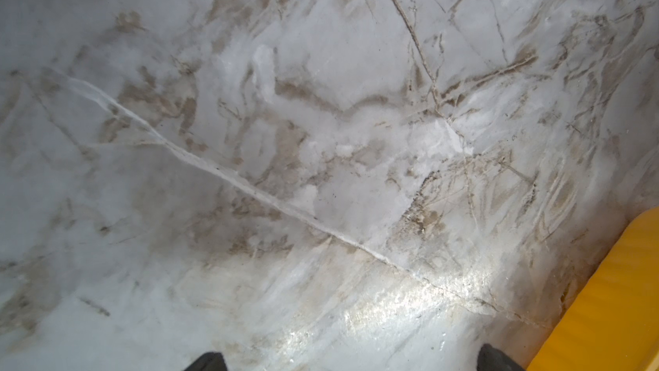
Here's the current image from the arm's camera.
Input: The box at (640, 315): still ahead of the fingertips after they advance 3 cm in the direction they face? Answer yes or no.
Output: Yes
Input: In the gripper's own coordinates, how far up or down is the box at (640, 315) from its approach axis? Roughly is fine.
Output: Down by 4 cm
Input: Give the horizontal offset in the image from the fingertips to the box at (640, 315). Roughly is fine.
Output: Right by 18 cm
